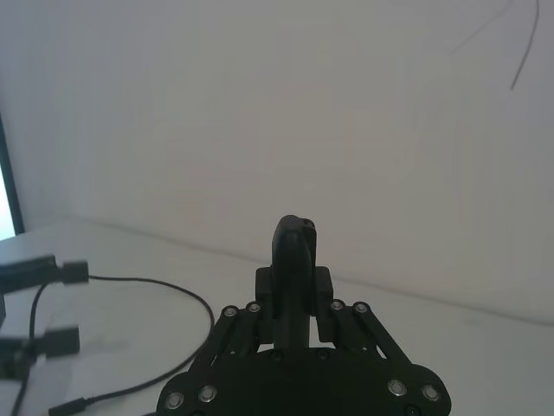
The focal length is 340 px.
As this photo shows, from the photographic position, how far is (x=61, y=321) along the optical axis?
1.361ft

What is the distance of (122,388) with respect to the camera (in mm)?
329

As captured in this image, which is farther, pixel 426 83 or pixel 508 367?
pixel 426 83

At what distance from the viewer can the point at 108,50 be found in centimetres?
59.2

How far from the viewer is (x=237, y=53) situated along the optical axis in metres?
0.515

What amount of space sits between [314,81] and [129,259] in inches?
15.99

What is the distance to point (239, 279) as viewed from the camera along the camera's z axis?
50.6 cm

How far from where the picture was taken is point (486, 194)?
46.0cm

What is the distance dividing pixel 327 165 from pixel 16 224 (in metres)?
0.800

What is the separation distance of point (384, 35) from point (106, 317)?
509 mm

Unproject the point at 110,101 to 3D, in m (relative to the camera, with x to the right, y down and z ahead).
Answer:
(-0.313, -0.197, 0.627)

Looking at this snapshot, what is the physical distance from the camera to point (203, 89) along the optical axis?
1.814ft

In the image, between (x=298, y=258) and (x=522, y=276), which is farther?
(x=522, y=276)

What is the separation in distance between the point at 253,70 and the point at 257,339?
0.459 m

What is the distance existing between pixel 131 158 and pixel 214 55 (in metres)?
0.266

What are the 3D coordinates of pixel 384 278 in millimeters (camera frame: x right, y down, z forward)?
(172, 114, 550)

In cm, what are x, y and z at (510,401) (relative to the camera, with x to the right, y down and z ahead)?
(22.7, 19.0, 33.1)

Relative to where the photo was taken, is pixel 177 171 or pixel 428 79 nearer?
pixel 428 79

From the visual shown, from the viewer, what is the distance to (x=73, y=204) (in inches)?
30.00

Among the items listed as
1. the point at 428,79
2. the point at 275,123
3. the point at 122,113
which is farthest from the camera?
the point at 122,113

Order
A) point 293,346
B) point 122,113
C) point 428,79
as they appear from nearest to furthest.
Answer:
point 293,346 < point 428,79 < point 122,113

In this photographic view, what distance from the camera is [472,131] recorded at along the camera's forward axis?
0.440 m

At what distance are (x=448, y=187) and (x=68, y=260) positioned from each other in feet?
1.963
